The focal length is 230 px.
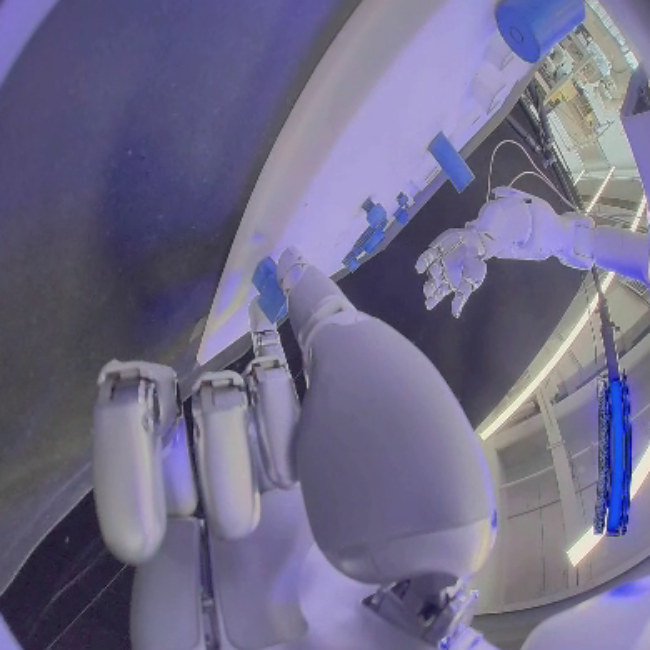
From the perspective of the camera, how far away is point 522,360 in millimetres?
1039

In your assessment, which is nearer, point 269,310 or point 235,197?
point 235,197

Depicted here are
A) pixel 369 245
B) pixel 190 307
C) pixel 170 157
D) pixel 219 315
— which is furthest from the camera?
pixel 369 245

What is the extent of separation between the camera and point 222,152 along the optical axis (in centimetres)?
6.1

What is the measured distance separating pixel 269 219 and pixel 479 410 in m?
1.482

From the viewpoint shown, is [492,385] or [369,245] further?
[492,385]

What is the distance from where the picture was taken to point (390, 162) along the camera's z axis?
4.59 inches

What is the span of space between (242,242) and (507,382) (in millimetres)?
1526

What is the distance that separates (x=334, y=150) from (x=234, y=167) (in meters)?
0.035

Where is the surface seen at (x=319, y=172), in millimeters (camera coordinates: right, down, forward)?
(-2, -45, 76)

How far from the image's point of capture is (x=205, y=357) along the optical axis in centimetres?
16.6

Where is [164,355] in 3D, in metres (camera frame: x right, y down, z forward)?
(-0.099, 0.013, 0.116)

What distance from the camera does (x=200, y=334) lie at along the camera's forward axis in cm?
14.0

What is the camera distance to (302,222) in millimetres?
100

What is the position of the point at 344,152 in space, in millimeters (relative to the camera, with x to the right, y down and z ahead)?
(7, -53, 77)

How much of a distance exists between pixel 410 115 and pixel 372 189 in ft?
0.158

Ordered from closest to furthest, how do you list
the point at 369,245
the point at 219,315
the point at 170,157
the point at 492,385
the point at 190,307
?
the point at 170,157
the point at 190,307
the point at 219,315
the point at 369,245
the point at 492,385

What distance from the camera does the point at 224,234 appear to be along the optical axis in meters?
0.092

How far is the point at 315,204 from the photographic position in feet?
0.311

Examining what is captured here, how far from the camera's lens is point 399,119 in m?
0.081

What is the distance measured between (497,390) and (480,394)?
4.69 inches

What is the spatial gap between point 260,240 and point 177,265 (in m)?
0.042

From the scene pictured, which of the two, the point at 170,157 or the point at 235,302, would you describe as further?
the point at 235,302
